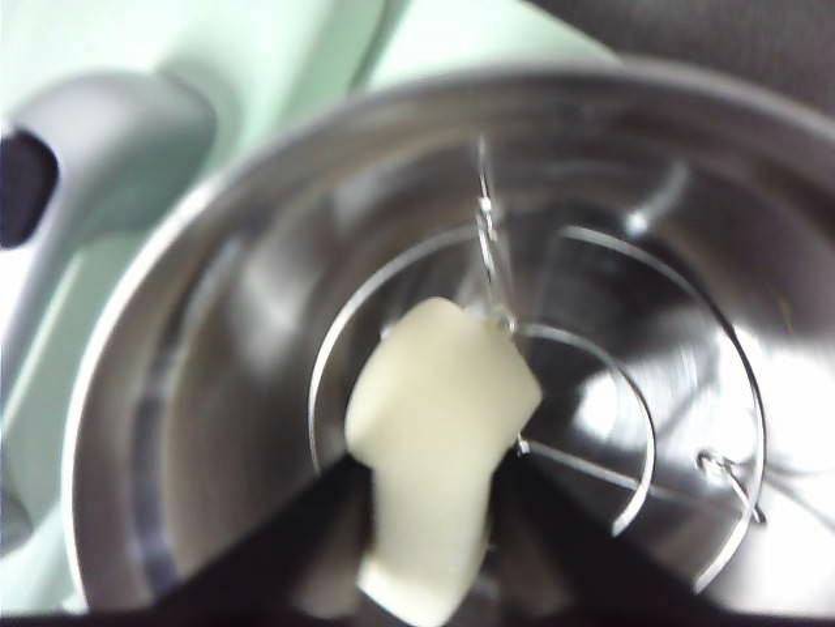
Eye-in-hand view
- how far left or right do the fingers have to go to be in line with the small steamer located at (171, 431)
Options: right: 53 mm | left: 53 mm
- left: 53 mm
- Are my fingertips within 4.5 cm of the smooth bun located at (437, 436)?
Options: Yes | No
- Yes
